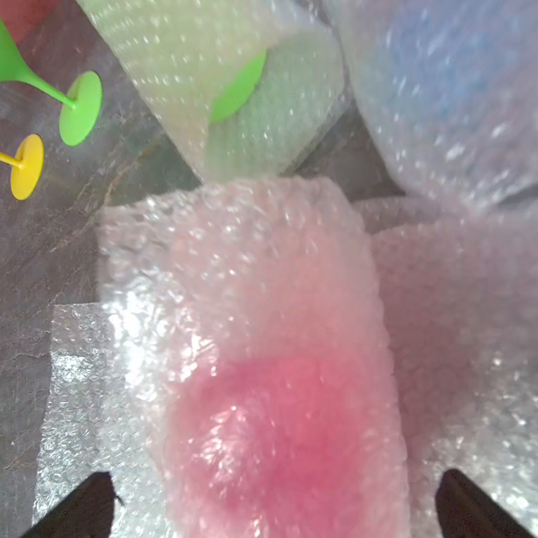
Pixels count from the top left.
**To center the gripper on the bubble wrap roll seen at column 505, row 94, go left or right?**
To line up with the bubble wrap roll seen at column 505, row 94, the gripper must shift right.

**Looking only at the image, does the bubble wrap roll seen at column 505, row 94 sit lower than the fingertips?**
No.

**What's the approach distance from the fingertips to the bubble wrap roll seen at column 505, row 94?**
Counting only the direction the gripper points, the bubble wrap roll seen at column 505, row 94 is ahead of the jaw tips by 1.7 in.

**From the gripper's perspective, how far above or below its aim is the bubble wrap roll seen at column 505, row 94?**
The vertical component of the bubble wrap roll seen at column 505, row 94's offset from the gripper axis, in the wrist image, is 3.7 in up.

